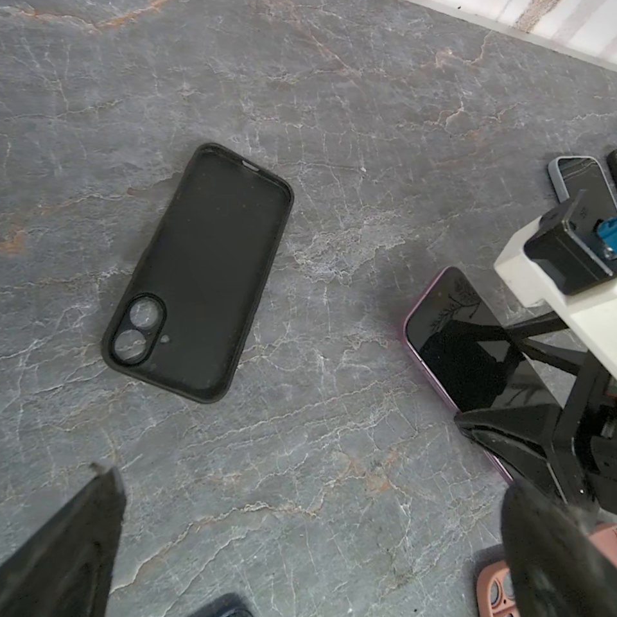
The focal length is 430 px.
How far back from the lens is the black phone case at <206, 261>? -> around 27.3 centimeters
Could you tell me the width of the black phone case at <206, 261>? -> around 7.5 centimeters
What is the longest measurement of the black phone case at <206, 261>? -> around 15.1 centimeters
